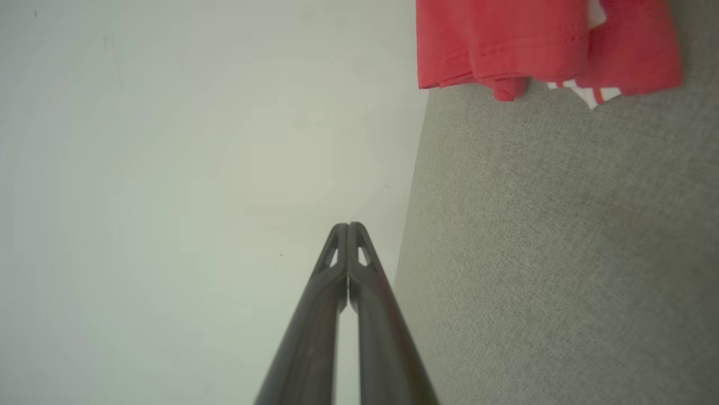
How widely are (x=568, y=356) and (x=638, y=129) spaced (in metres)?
0.113

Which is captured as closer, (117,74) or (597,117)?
(597,117)

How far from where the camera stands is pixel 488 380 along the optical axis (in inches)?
7.87

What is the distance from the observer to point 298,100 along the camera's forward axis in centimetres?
50.6

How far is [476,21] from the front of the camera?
0.150 m

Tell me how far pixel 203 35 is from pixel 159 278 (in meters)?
0.540

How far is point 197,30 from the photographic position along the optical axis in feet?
1.467

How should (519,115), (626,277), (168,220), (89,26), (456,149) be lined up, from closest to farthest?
(626,277), (519,115), (456,149), (89,26), (168,220)

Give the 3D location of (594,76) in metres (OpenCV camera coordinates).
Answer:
(0.111, -0.069, 0.126)

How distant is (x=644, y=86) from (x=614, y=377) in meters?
0.125

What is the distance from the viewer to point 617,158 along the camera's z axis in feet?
0.395

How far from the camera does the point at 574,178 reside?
0.461 feet

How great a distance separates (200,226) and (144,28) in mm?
367

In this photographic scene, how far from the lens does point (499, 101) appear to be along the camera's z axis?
0.200m

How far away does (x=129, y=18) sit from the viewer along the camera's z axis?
0.431 m

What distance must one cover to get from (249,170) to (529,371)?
1.793 ft

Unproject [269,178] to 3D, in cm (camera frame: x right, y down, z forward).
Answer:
(-18.3, -9.2, 56.8)

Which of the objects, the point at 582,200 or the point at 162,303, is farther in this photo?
the point at 162,303

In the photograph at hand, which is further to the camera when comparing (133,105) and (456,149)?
(133,105)

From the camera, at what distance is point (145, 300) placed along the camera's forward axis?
0.689 m

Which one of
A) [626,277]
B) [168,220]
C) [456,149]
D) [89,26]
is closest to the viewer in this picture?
[626,277]

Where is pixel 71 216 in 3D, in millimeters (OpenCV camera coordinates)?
(-610, -13, 568)

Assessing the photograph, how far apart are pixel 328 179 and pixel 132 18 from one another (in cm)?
41.4
